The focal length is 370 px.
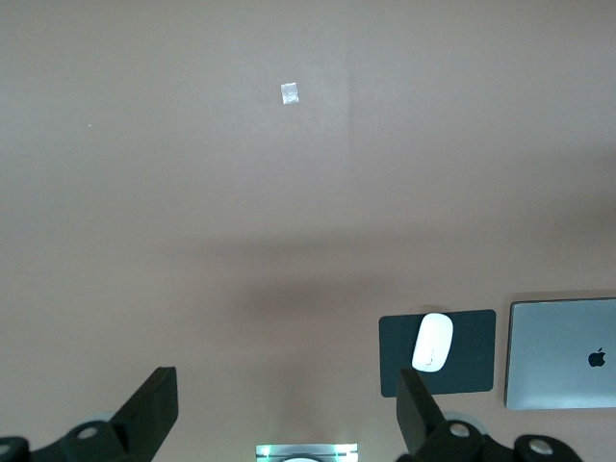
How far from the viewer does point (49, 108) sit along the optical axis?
1.919ft

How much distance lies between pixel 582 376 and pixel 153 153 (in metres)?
0.846

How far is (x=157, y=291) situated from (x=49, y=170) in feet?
0.861

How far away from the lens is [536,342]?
0.658 m

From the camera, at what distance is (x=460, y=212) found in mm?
616

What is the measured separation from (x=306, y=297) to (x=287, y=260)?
2.96 inches

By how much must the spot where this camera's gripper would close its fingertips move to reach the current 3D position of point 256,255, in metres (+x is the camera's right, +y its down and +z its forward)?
(-0.082, -0.028, 0.471)

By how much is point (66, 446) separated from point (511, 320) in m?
0.701

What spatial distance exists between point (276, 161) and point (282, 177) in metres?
0.028

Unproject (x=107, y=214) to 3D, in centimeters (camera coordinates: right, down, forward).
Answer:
(-34.1, -3.5, 62.1)

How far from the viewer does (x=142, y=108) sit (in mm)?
584

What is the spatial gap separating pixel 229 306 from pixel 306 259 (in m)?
0.161

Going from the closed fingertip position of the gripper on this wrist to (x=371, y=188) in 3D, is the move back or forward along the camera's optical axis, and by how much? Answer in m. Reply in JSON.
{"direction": "forward", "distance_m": 0.445}

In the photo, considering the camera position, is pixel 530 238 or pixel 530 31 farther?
pixel 530 238

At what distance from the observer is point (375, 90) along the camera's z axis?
0.576 meters

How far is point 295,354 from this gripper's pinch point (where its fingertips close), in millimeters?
533

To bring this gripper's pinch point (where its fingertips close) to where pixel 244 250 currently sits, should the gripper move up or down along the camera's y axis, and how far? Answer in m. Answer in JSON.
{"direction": "up", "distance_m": 0.036}

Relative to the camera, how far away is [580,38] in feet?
1.827

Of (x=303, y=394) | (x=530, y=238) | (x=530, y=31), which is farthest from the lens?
(x=303, y=394)

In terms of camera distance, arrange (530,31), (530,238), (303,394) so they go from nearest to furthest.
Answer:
(530,31)
(530,238)
(303,394)

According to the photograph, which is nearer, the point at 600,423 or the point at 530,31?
the point at 530,31

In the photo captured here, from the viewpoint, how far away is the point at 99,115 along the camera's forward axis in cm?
58.7

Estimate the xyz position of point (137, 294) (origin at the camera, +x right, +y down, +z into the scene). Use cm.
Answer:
(-30.5, 10.3, 65.1)

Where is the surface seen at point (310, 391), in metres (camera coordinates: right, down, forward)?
(-0.001, 0.289, 0.690)

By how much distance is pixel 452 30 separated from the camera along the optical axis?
556mm

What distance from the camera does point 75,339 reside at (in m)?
0.671
